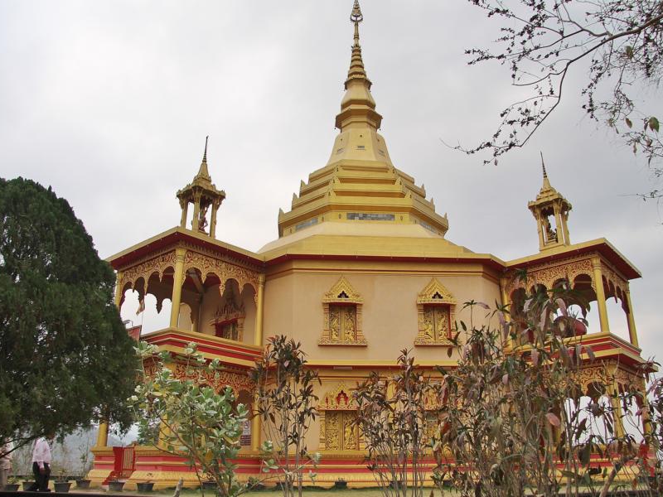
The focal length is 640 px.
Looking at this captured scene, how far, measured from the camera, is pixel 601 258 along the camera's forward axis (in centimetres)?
1783

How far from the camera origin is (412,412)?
869 cm

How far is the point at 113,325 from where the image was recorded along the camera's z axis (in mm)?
11296

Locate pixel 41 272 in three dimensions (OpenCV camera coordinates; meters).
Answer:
(-4.72, 0.40, 10.44)

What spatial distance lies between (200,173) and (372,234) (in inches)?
239

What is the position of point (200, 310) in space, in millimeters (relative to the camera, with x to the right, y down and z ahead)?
(-4281, 2012, 20909)

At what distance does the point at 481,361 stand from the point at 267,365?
15.6ft

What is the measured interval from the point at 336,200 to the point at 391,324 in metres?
5.35

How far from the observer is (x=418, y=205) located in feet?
74.3

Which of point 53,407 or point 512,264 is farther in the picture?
point 512,264

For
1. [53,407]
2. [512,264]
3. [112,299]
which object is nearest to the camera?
[53,407]

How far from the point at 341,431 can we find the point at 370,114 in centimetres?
1413

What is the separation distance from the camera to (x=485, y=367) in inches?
224

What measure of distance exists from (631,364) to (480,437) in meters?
13.5

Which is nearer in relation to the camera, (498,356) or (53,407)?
(498,356)

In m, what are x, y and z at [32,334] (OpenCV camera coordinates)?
(-4.48, 1.29, 9.64)

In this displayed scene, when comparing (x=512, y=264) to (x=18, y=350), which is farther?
(x=512, y=264)

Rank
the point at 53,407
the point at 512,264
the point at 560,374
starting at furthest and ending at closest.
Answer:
1. the point at 512,264
2. the point at 53,407
3. the point at 560,374

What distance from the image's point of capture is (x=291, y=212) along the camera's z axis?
75.1ft

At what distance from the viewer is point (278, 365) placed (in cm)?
859

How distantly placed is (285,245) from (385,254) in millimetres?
3155

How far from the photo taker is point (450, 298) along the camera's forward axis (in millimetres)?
18162

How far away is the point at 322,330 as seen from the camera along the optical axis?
58.3ft
